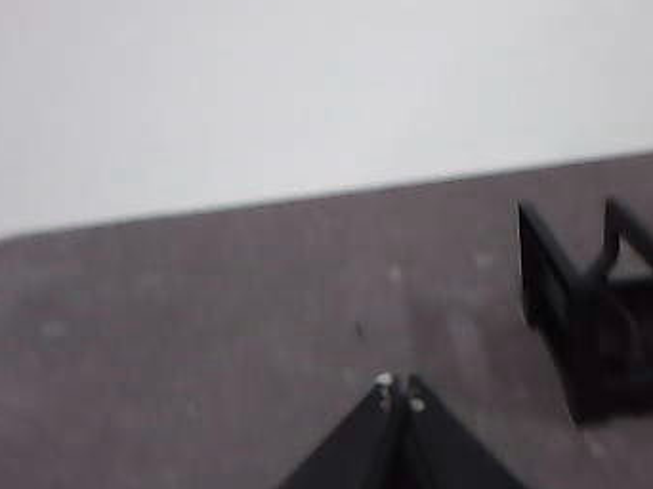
What is the distance between the camera and pixel [128, 31], in centimeters? -> It's about 77.5cm away.
How far apart, point to point, are pixel [252, 369] and pixel [170, 329], in centimeters? -> Somewhere around 9.3cm.
Looking at this photo, would you say pixel [41, 67] is nearer to the camera than pixel [170, 329]? Yes or no? -> no
How far away from the viewer does pixel [642, 415] sit, in centimeters? -> Around 42.9cm.
What's the z-distance of pixel [237, 157] from the camera, in centimeters? -> Maybe 82.1cm.
i need the depth for pixel [252, 369]
In centimeters, please. -> The camera is 53.6cm from pixel [252, 369].
distance from camera to pixel [388, 335], in centimeters? -> Approximately 54.9cm.
How far is pixel [642, 415] away from pixel [237, 157], in centimeters? -> Around 49.0cm, point to point.
